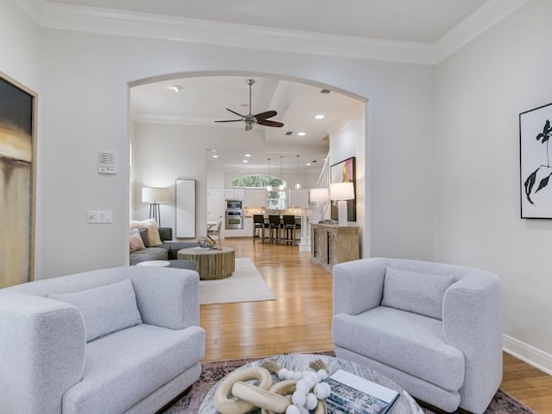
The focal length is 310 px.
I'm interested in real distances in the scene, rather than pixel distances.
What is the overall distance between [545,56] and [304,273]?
4.48 meters

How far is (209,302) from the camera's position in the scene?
409 cm

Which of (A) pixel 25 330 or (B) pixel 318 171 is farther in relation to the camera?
(B) pixel 318 171

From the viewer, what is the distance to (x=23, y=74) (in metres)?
2.51

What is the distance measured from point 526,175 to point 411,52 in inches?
71.2

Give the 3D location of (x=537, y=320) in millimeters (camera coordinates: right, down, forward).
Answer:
(2041, 884, 2382)

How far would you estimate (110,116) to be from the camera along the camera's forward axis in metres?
2.84

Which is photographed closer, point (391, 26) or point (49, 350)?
point (49, 350)

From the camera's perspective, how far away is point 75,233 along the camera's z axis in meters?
2.75

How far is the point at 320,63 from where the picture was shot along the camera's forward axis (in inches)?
128

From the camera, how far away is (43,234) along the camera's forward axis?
2.70 m

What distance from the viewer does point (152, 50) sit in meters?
2.94

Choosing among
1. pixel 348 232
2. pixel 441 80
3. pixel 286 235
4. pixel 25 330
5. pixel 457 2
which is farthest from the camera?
pixel 286 235

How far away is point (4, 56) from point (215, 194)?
1042 cm

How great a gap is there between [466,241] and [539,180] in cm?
90

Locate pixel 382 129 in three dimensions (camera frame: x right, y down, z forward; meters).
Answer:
(1.16, -0.84, 3.34)

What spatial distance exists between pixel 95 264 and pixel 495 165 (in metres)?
3.66

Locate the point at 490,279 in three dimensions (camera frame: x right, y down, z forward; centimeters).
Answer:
(135, 46, 193)

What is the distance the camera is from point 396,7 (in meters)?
2.74

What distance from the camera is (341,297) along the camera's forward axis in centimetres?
237

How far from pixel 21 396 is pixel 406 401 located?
166 centimetres

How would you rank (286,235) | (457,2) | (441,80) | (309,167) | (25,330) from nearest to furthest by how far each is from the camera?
(25,330), (457,2), (441,80), (286,235), (309,167)

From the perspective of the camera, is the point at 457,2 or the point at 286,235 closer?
the point at 457,2
